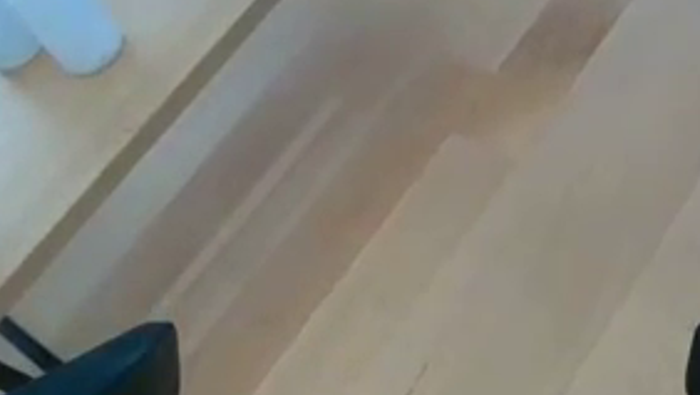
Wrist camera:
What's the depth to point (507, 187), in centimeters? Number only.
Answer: 45.6
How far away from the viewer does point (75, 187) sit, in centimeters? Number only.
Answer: 35.2
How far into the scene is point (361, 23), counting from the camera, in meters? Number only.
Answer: 0.570
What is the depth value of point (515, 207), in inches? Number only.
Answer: 17.6
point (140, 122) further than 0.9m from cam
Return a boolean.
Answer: false
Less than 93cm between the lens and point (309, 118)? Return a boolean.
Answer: true
